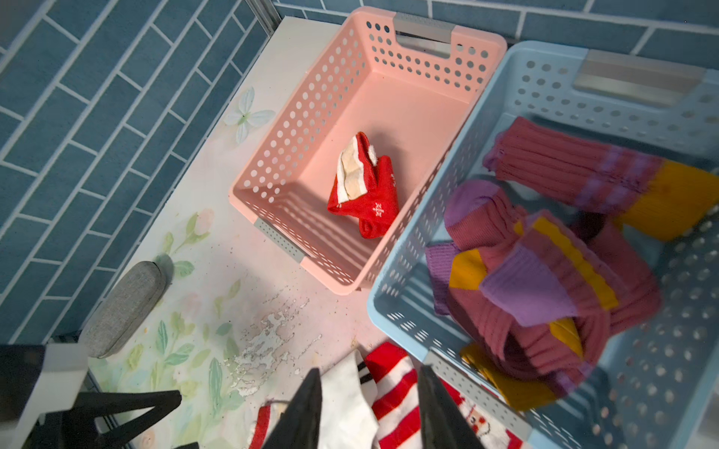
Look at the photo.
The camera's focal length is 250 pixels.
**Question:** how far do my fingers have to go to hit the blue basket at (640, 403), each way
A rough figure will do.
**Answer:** right 20 centimetres, down 10 centimetres and forward 5 centimetres

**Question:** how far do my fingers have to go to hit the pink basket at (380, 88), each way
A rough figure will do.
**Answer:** right 2 centimetres, up 10 centimetres and forward 38 centimetres

